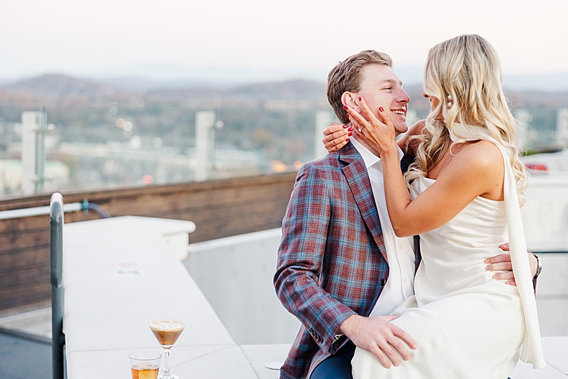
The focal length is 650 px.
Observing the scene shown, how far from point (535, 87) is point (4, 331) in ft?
28.5

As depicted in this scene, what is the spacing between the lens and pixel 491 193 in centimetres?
148

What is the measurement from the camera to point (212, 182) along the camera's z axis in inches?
254

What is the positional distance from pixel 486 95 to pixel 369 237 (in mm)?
467

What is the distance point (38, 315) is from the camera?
476 centimetres

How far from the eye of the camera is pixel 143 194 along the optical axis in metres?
5.77

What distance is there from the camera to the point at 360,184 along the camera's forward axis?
171cm

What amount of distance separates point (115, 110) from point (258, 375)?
14.7 ft

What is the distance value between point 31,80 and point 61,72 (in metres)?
0.37

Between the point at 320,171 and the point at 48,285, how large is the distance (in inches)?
148

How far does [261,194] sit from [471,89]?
18.5ft

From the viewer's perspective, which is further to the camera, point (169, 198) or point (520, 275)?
point (169, 198)

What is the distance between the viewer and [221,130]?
6.73m

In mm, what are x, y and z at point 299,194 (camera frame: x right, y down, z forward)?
(39, 14, 1685)

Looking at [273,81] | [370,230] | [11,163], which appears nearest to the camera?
[370,230]

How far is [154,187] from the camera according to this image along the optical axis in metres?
5.84

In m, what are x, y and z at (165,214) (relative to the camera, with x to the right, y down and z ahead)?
(-1.09, 0.23, 5.98)

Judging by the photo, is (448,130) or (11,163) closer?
(448,130)

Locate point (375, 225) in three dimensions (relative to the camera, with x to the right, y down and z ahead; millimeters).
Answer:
(237, 92, 1692)

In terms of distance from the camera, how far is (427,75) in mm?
1557

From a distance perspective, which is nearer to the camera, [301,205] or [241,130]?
[301,205]

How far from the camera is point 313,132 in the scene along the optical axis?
7.99 m

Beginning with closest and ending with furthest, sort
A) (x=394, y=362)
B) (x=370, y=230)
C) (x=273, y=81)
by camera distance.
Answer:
(x=394, y=362) → (x=370, y=230) → (x=273, y=81)
